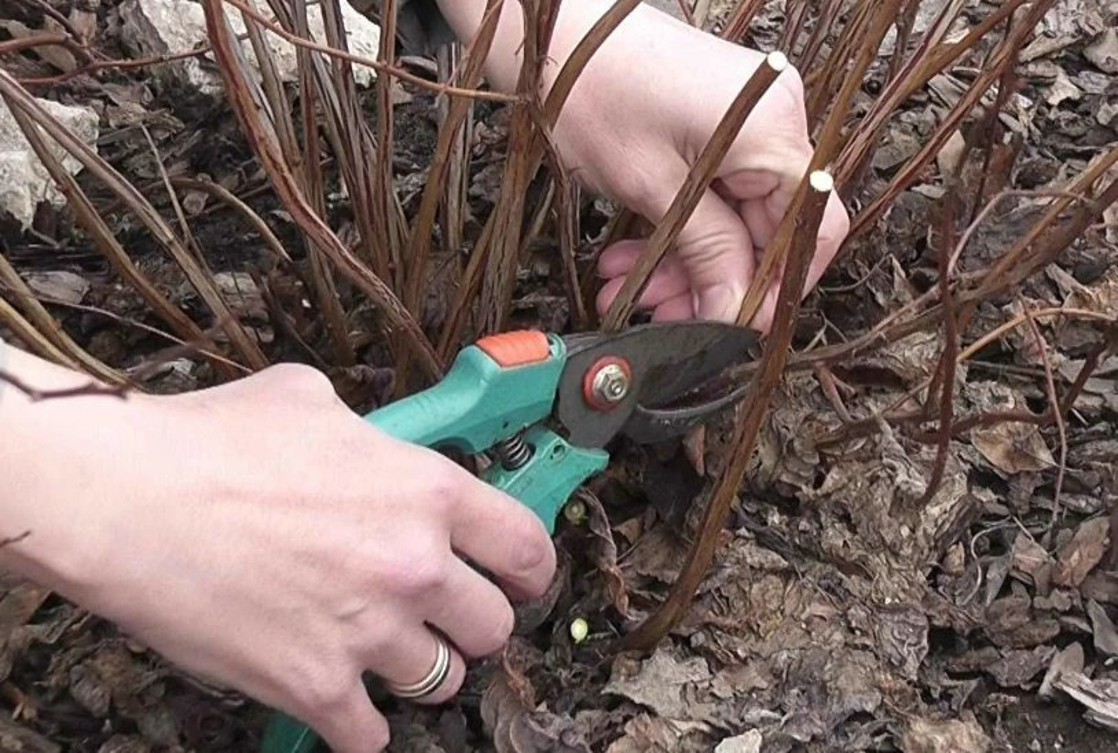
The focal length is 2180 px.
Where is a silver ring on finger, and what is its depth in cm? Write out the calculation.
Location: (431, 675)
Opposite edges: (406, 697), (448, 646)
Size in pixels = √((448 - 406)² + (697 - 646)²) = 66 px
Physical size ≈ 2.1 cm
Depth = focal length · physical size / size in pixels = 2180 · 2.1 / 66 = 69.4 cm
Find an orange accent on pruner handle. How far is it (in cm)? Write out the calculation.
Location: (516, 348)
Opposite edges: (479, 346), (550, 348)
Size in pixels = √((550 - 479)² + (348 - 346)²) = 71 px
Physical size ≈ 2.3 cm
Depth = focal length · physical size / size in pixels = 2180 · 2.3 / 71 = 70.6 cm
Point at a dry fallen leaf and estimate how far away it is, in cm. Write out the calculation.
Location: (662, 683)
Opposite edges: (612, 673), (711, 706)
Size in pixels = √((711 - 612)² + (706 - 673)²) = 104 px
Physical size ≈ 3.7 cm
Depth = focal length · physical size / size in pixels = 2180 · 3.7 / 104 = 77.6 cm
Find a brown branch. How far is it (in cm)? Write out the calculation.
Location: (743, 428)
Opposite edges: (644, 650), (829, 176)
Size in pixels = √((829 - 644)² + (650 - 176)²) = 509 px
Physical size ≈ 16.6 cm
Depth = focal length · physical size / size in pixels = 2180 · 16.6 / 509 = 71.1 cm
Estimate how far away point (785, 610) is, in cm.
81.1
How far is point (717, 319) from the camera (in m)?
0.778
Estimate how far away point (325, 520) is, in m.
0.648
